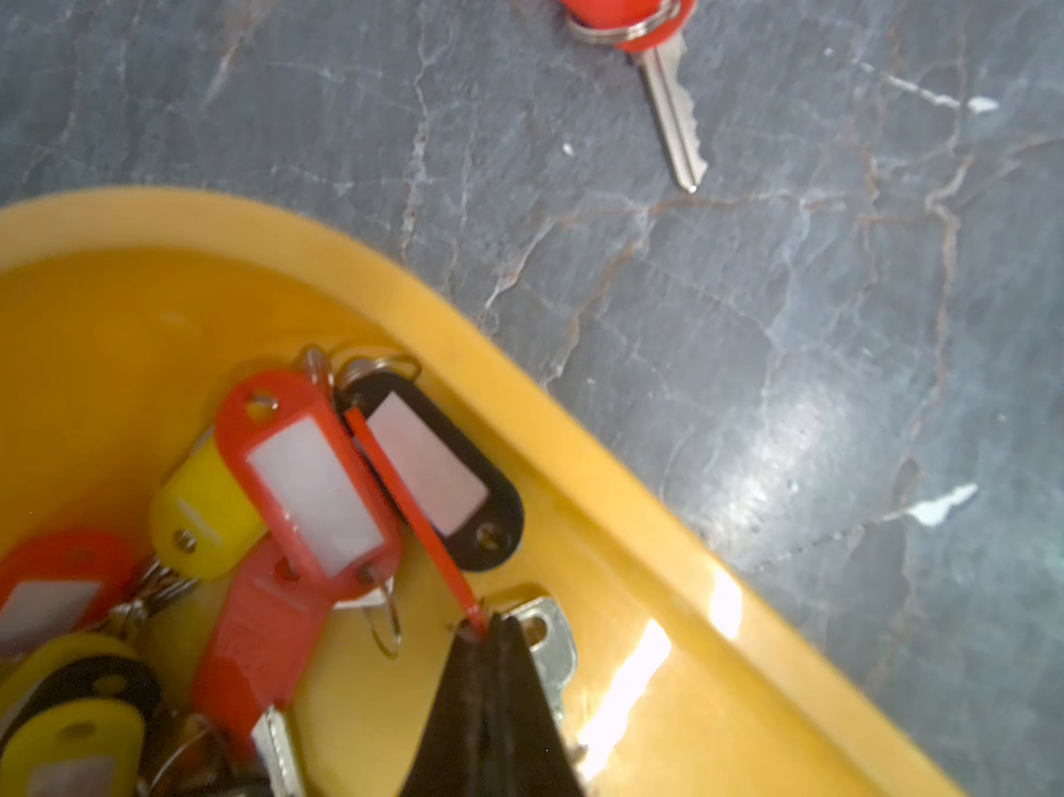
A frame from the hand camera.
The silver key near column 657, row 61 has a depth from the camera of 111 millimeters.
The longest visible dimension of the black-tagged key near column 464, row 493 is 46 millimeters.
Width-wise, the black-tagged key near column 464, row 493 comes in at 16 millimeters.
